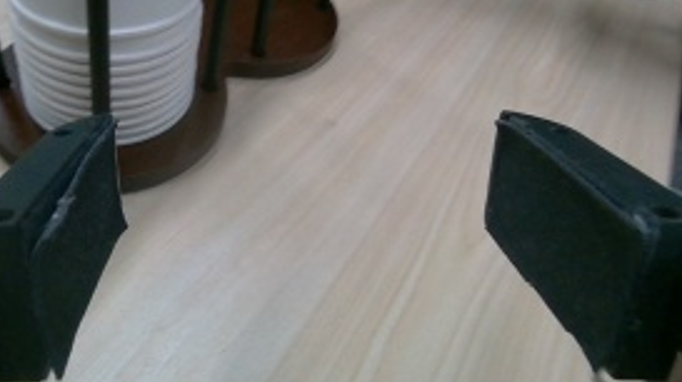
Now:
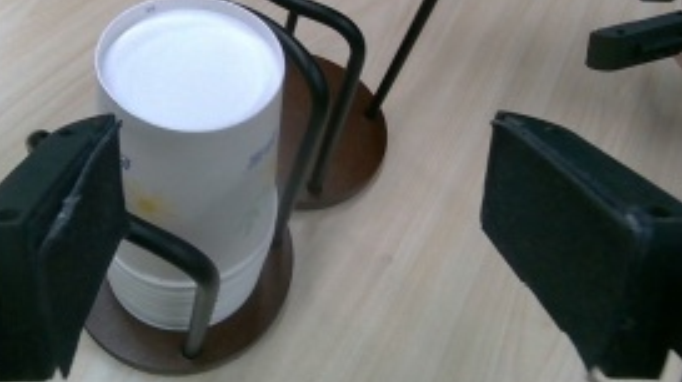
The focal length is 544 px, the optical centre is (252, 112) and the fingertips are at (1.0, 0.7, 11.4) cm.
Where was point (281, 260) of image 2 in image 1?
[213, 103]
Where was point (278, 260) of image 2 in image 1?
[210, 103]
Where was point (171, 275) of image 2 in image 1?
[63, 14]
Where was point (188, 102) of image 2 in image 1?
out of view
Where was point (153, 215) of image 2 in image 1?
out of view
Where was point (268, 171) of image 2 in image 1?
out of view
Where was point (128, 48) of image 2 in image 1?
out of view
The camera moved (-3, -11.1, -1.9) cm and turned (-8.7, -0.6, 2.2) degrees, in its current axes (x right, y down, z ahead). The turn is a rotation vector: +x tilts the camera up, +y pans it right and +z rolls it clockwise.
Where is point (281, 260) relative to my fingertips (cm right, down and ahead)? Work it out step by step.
Same point in image 1: (213, 103)
Lens distortion: small
Without the rotation = (213, 103) rotated by (8.7, 0.6, -2.2) degrees = (216, 21)
Parallax in y = 21 - 260 = -239 px
Pixels from centre = 21 - 112 = -91 px
Depth = (focal length × move down - pixels from centre × move ahead) / parallax = (544 × (-11.1) - (-91) × (-1.9)) / (-239) = (-6038.4 - 172.9) / (-239) = -6211.3 / (-239) = 26.0 cm
Right of the camera = (x - centre x) × depth / focal length = (281 - 252) × 26.0 / 544 = 1.4 cm
Down from the camera = (y - centre y) × depth / focal length = (260 - 112) × 26.0 / 544 = 7.1 cm
From the fingertips = (right, down, depth) - fingertips = (1.4, 7.1, 26.0) - (1.0, 0.7, 11.4) = (0.4, 6.4, 14.6) cm
If I closed now, would that point be between the fingertips? no
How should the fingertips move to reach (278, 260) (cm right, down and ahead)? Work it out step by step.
Same point in image 1: (210, 103)
Lens distortion: small
Without the rotation = (210, 103) rotated by (8.7, 0.6, -2.2) degrees = (213, 21)
Parallax in y = 21 - 260 = -239 px
Pixels from centre = 21 - 112 = -91 px
Depth = (focal length × move down - pixels from centre × move ahead) / parallax = (544 × (-11.1) - (-91) × (-1.9)) / (-239) = (-6038.4 - 172.9) / (-239) = -6211.3 / (-239) = 26.0 cm
Right of the camera = (x - centre x) × depth / focal length = (278 - 252) × 26.0 / 544 = 1.2 cm
Down from the camera = (y - centre y) × depth / focal length = (260 - 112) × 26.0 / 544 = 7.1 cm
From the fingertips = (right, down, depth) - fingertips = (1.2, 7.1, 26.0) - (1.0, 0.7, 11.4) = (0.2, 6.4, 14.6) cm
If I closed now, would that point be between the fingertips? no
